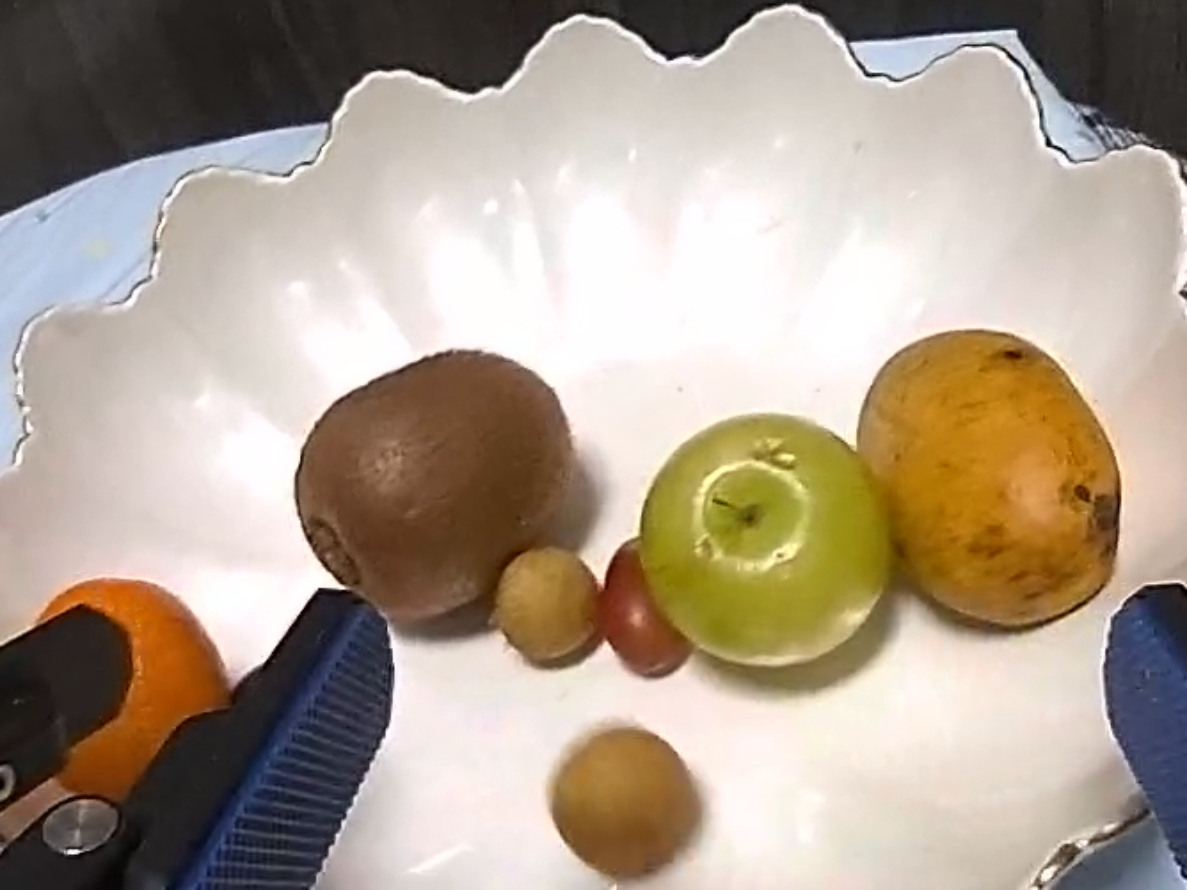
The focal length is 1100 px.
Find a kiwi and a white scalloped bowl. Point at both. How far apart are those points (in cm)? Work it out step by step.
Kiwi: at (439, 469), depth ≈ 21.2 cm
White scalloped bowl: at (734, 228), depth ≈ 30.7 cm
Difference in the image plane ≈ 7.9 cm
Depth difference = 30.7 - 21.2 = 9.5 cm
Total distance = sqrt(difference in the image plane^2 + depth difference^2) = sqrt(7.9^2 + 9.5^2) = 12.4 cm
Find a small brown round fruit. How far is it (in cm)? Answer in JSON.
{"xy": [626, 805], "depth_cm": 17.6}
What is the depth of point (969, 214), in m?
0.27
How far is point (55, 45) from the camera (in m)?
0.50
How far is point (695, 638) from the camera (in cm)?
20.1
